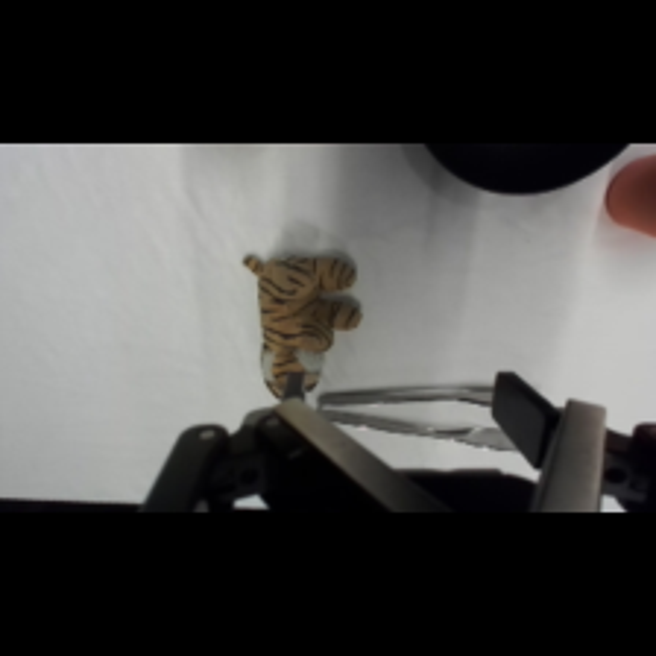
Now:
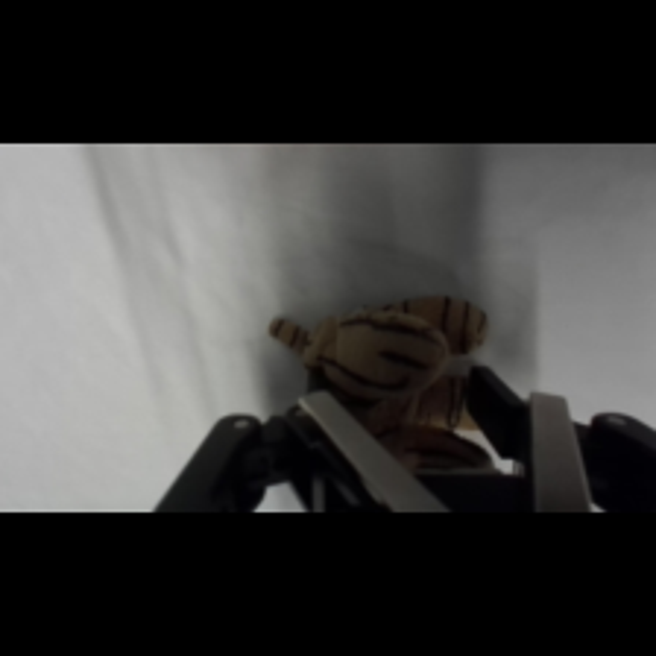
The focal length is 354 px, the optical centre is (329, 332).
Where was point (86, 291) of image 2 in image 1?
[144, 220]
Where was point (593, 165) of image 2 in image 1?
[419, 205]
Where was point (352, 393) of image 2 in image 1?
[275, 293]
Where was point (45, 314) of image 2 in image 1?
[117, 229]
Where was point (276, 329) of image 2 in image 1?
[247, 261]
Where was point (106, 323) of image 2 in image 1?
[153, 241]
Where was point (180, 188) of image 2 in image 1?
[205, 174]
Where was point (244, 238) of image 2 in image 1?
[237, 208]
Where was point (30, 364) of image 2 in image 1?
[104, 257]
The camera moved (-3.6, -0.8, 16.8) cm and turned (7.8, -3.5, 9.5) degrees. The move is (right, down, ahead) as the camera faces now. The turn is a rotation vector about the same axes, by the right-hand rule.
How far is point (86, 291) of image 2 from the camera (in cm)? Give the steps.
Same point in image 1: (144, 220)
Lens distortion: small
Corrected for the turn = (144, 220) rotated by (-7.8, 3.5, -9.5) degrees = (164, 302)
Shift in x = 164 - 86 = 78 px
Pixels from centre = 164 - 329 = -165 px
Depth = (focal length · move right - pixels from centre · move ahead) / shift = (354 · (-3.6) - (-165) · 16.8) / 78 = (-1274.4 - (-2772)) / 78 = 1497.6 / 78 = 19.2 cm
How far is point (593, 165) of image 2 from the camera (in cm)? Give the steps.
Same point in image 1: (419, 205)
Lens distortion: small
Corrected for the turn = (419, 205) rotated by (-7.8, 3.5, -9.5) degrees = (420, 241)
Shift in x = 420 - 593 = -173 px
Pixels from centre = 420 - 329 = 91 px
Depth = (focal length · move right - pixels from centre · move ahead) / shift = (354 · (-3.6) - 91 · 16.8) / (-173) = (-1274.4 - 1528.8) / (-173) = -2803.2 / (-173) = 16.2 cm
